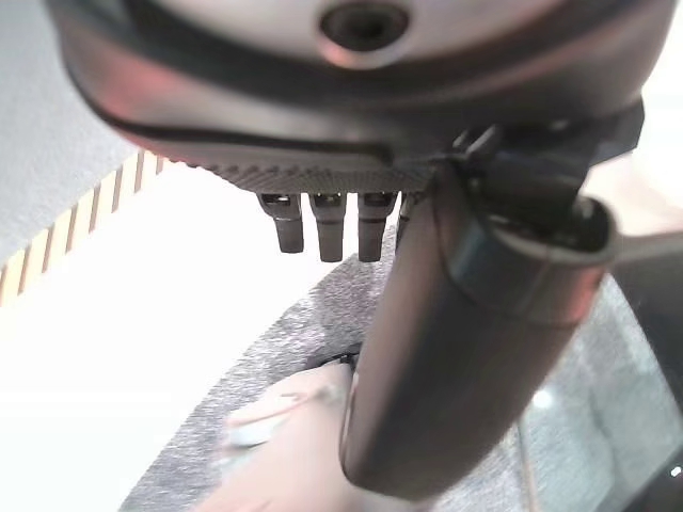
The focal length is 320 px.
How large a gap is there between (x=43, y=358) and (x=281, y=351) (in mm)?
426

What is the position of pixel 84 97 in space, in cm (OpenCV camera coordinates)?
(-5.3, -3.3, 6.3)

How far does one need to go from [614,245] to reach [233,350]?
2.028 ft

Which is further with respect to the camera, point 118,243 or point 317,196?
point 118,243

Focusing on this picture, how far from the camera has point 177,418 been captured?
0.559 m

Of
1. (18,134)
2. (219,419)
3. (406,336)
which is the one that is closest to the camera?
(406,336)

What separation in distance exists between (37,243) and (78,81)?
0.810 metres

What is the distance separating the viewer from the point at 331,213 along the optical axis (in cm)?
16.1

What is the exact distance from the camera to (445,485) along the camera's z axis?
0.266 ft

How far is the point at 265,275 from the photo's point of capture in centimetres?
62.5

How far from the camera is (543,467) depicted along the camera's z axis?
0.559 metres

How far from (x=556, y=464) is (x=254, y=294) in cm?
61.4

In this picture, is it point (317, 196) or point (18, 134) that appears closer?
point (317, 196)

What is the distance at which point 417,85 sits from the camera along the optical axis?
0.057m

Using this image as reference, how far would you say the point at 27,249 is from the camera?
630 mm

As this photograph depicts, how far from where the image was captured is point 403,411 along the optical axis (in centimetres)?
6.6

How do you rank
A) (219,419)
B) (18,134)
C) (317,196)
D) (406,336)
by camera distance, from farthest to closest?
(18,134)
(219,419)
(317,196)
(406,336)

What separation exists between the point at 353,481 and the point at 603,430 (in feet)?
2.310

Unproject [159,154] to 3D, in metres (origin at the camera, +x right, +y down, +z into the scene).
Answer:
(-0.047, -0.027, 0.077)

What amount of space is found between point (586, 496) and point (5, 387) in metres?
1.032

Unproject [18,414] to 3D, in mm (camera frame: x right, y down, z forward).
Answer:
(-588, 255, 554)

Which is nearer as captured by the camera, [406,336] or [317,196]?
[406,336]

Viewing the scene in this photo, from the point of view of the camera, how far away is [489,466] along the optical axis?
0.553 m
